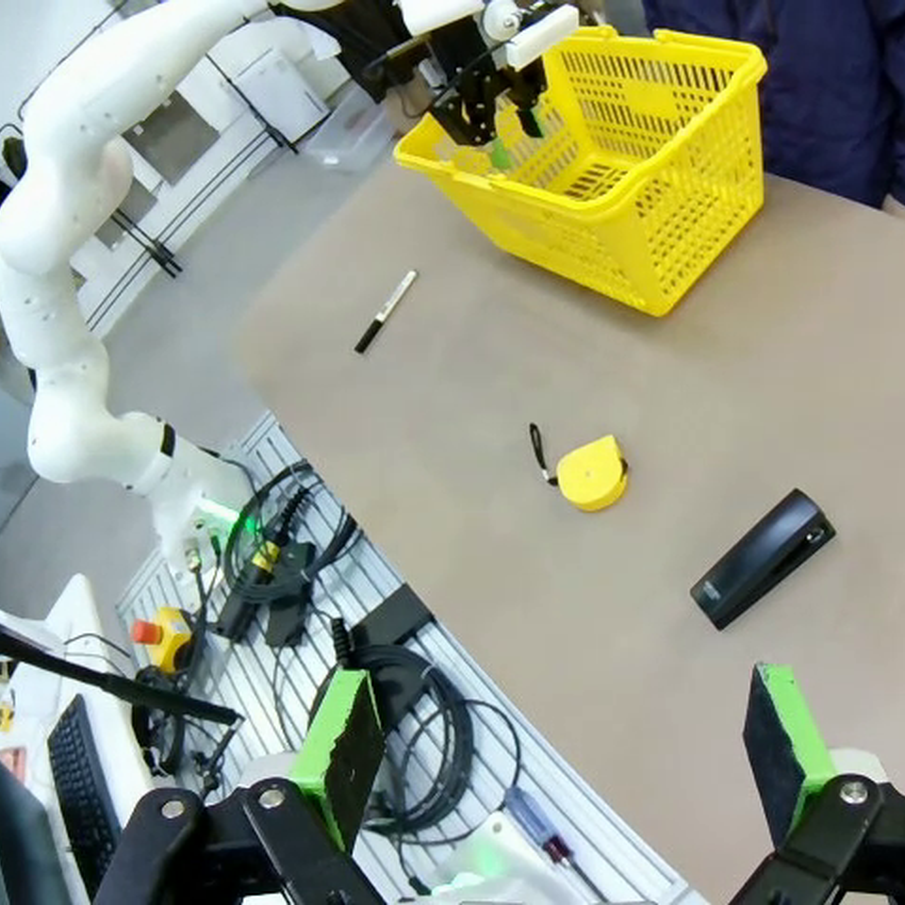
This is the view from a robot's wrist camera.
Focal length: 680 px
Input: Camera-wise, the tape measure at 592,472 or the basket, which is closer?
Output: basket
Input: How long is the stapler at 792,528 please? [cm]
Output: 11.2
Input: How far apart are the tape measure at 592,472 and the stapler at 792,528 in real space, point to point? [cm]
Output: 19.0
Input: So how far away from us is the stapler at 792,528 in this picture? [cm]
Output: 46.7
